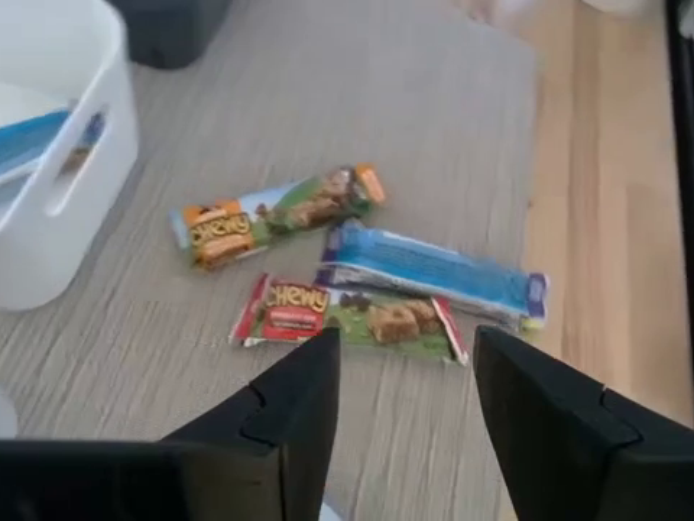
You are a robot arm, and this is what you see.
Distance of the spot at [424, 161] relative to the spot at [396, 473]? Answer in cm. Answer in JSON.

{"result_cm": 19.0}

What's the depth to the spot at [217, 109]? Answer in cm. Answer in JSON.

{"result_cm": 29.2}

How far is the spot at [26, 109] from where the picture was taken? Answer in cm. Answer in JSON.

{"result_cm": 26.3}

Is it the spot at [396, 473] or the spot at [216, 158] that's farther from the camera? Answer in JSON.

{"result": "spot at [216, 158]"}

